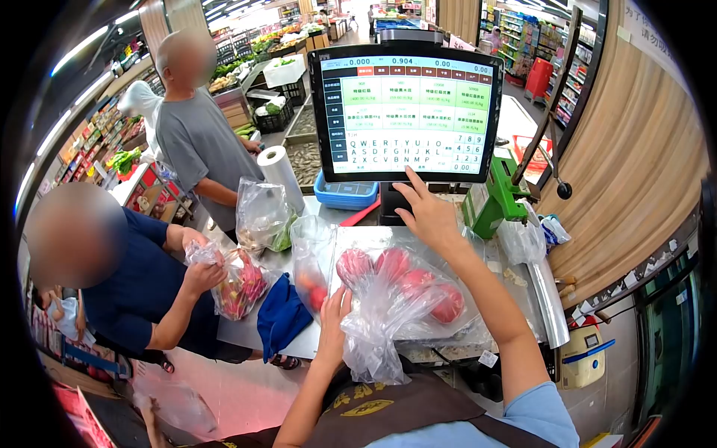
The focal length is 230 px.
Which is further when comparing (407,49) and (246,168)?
(246,168)

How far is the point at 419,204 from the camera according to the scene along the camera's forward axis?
1.221 ft

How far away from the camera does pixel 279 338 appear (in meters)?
0.564

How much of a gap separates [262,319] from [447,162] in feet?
2.117

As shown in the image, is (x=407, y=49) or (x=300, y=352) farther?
(x=300, y=352)

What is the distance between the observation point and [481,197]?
0.598m

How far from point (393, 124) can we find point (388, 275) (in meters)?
0.276

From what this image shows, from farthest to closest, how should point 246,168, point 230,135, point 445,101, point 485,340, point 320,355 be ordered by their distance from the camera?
1. point 246,168
2. point 230,135
3. point 485,340
4. point 320,355
5. point 445,101

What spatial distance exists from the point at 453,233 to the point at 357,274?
7.87 inches

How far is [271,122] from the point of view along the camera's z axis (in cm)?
242.8

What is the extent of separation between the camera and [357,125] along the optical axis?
0.389 metres

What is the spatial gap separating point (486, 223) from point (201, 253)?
2.609 feet

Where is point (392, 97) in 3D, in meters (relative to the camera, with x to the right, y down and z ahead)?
(0.045, -0.230, 0.348)

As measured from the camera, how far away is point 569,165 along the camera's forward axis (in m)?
0.492

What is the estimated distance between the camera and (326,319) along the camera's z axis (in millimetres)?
418

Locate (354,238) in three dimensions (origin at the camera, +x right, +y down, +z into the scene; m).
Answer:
(-0.030, 0.021, 0.588)

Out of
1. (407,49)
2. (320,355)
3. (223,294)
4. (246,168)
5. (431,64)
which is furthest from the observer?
(246,168)

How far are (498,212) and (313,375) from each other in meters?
0.613

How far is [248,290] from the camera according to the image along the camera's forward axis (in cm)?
60.5

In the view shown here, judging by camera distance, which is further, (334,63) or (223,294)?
(223,294)

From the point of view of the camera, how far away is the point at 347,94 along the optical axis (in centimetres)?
34.9

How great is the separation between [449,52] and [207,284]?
69.9 centimetres

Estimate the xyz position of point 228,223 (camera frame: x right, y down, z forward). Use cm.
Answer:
(-63.6, -3.1, 92.7)
